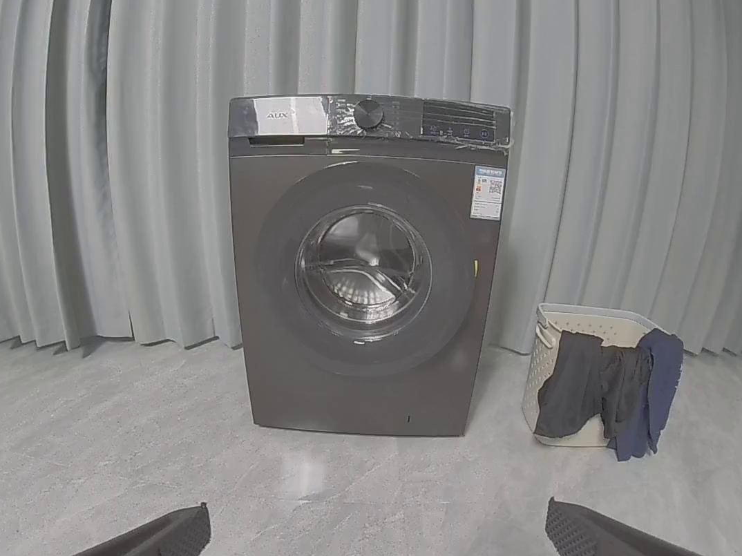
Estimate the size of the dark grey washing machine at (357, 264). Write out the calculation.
True size ≈ 57.9 cm
Opposite edges: (235, 260), (494, 269)
Apparent size = √((494 - 235)² + (269 - 260)²) = 259 px
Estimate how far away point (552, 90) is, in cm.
104.9
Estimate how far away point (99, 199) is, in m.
1.14
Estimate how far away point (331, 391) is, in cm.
90.4
